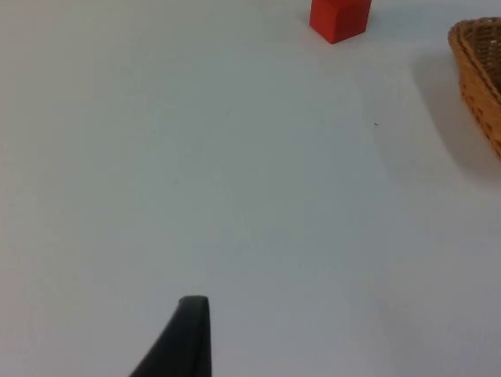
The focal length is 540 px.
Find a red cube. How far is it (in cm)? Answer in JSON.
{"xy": [339, 3], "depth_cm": 61.0}
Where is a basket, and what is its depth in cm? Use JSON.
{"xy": [475, 40], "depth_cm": 55.5}
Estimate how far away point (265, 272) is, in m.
0.443
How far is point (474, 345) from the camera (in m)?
0.399
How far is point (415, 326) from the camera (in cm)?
41.0
